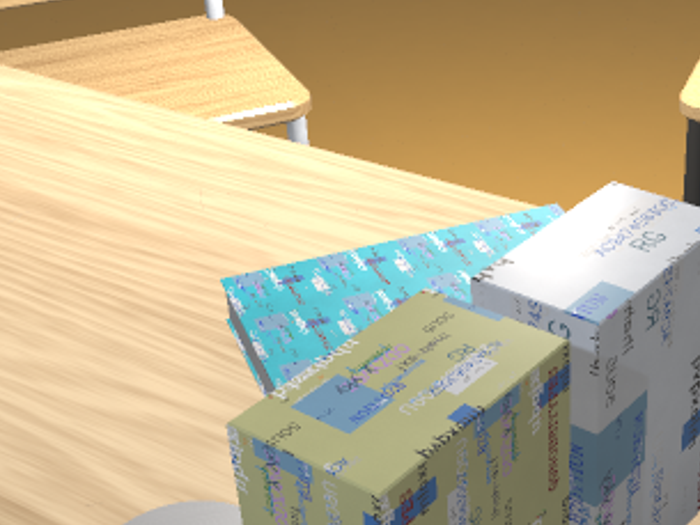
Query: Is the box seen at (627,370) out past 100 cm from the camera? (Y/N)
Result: N
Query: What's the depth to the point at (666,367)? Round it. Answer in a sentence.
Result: The point at (666,367) is at a depth of 54 cm.
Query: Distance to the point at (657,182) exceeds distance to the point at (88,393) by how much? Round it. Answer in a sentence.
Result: Along the optical axis, the point at (657,182) lies beyond the point at (88,393) by 183 cm.
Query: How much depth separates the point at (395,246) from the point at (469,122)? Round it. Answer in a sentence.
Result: Relative to the camera, the point at (469,122) is deeper than the point at (395,246) by 208 cm.
